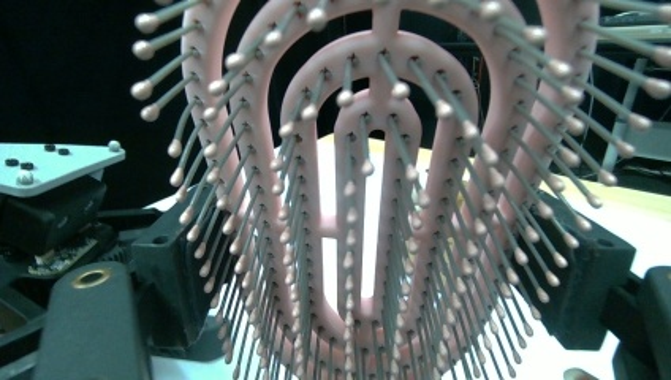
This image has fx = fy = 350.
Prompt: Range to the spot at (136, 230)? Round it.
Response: 23 centimeters

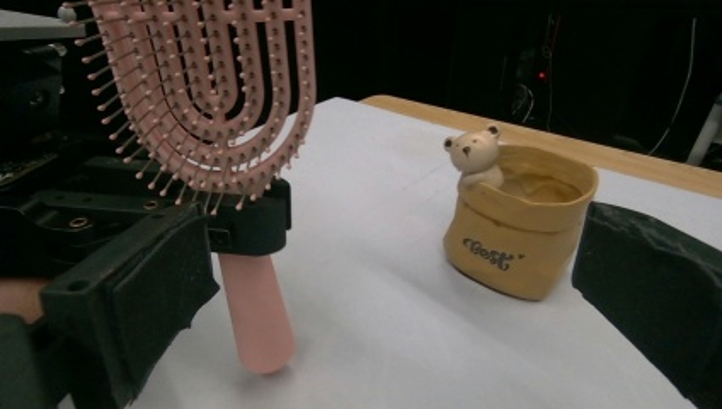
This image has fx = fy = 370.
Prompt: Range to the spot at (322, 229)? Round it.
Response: 32 centimeters

